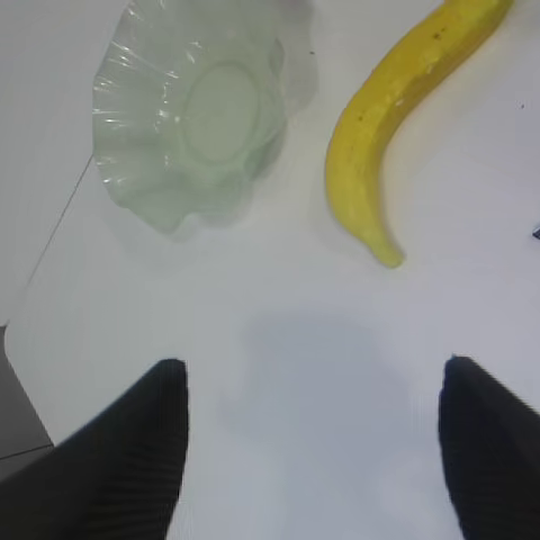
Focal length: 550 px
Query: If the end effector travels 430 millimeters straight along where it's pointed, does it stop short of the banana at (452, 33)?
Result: No.
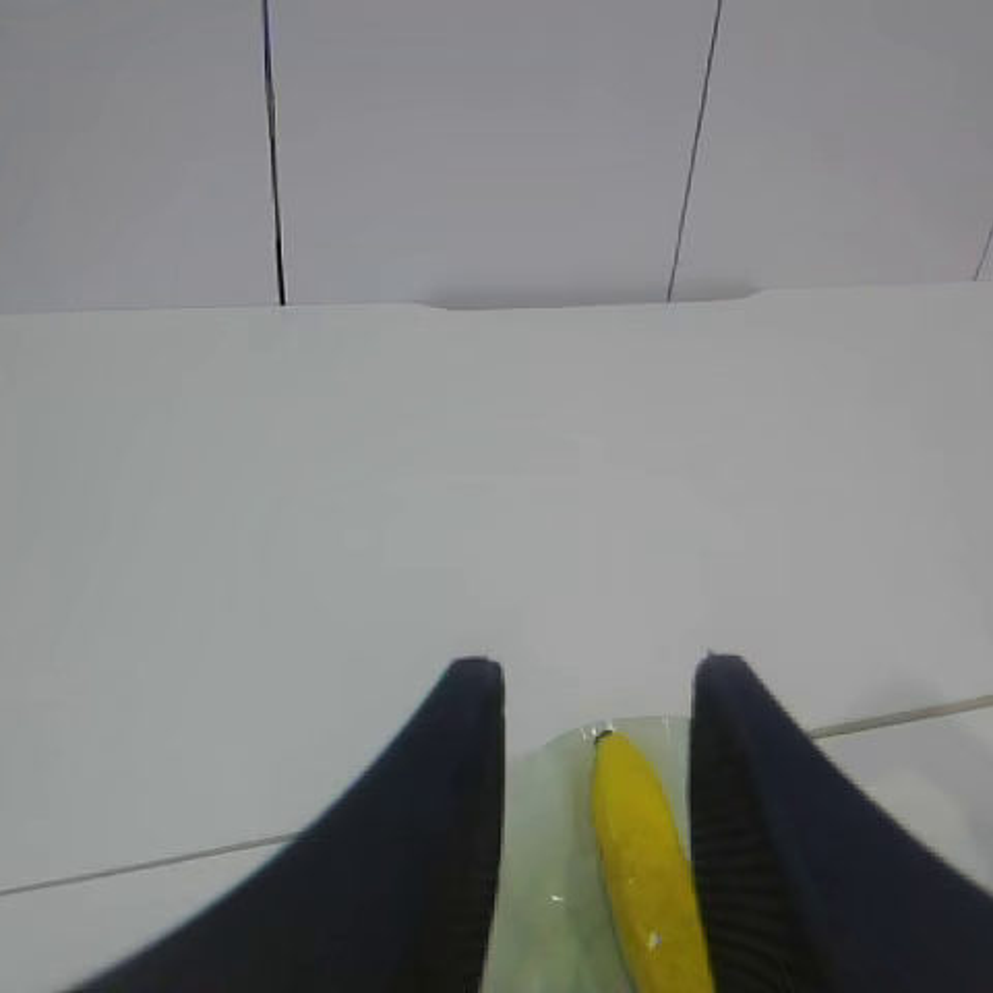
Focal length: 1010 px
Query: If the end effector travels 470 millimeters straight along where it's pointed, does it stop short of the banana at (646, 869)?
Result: No.
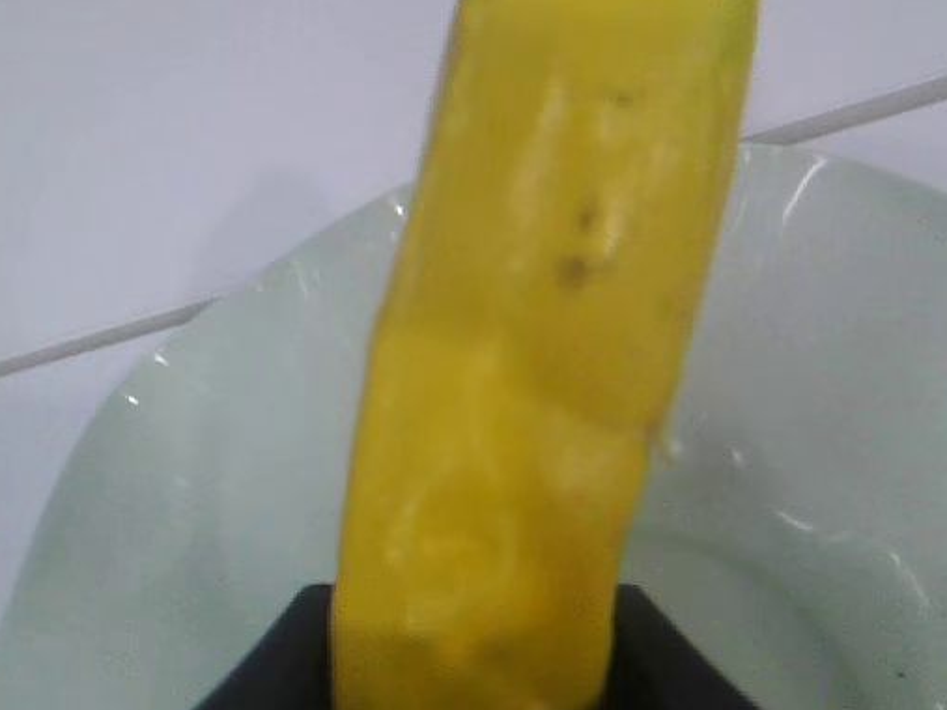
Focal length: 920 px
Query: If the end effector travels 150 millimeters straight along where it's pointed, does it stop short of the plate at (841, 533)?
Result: No.
